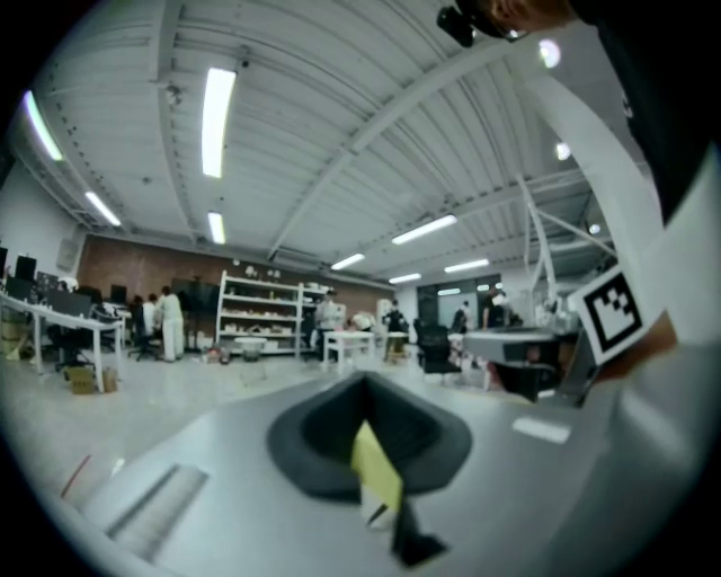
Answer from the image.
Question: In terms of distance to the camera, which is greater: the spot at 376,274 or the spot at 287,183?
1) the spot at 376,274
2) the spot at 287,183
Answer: 1) the spot at 376,274

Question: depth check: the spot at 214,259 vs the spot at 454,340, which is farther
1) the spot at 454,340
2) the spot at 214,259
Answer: 2) the spot at 214,259

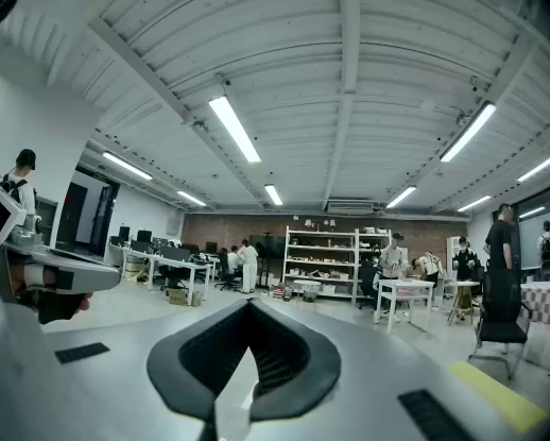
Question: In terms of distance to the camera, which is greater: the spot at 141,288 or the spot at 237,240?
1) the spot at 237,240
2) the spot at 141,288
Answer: 1) the spot at 237,240

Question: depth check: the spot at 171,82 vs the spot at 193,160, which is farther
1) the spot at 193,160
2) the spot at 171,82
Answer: 1) the spot at 193,160

